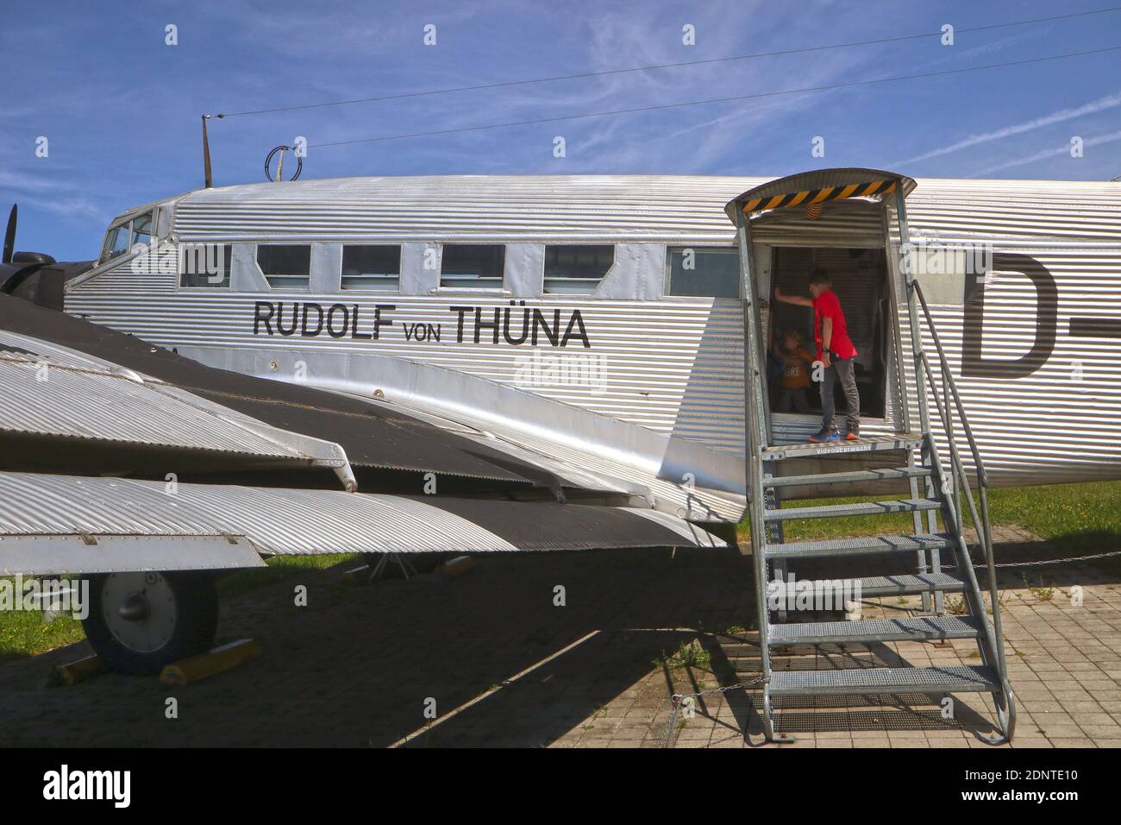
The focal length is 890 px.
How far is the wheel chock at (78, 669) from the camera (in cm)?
682.4
